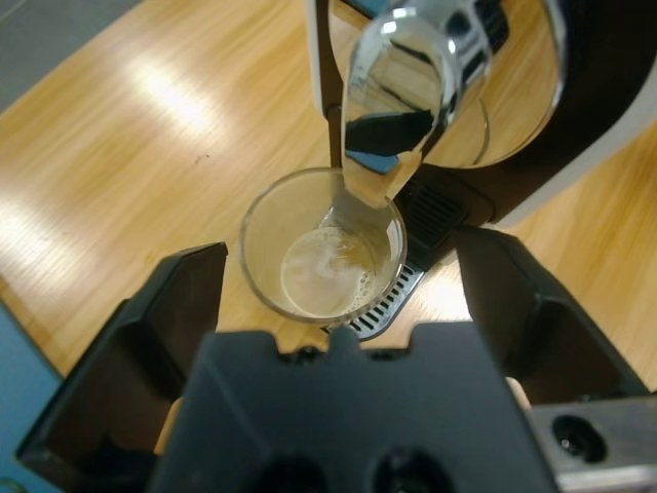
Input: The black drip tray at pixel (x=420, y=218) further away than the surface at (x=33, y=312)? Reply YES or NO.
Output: NO
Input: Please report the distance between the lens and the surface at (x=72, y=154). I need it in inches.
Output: 10.4 in
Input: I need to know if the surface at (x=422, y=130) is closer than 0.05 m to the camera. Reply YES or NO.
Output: NO
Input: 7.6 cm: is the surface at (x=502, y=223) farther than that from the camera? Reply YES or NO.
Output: YES
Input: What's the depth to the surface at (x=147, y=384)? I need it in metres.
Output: 0.077 m
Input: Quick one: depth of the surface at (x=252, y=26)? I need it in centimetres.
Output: 30.9 cm
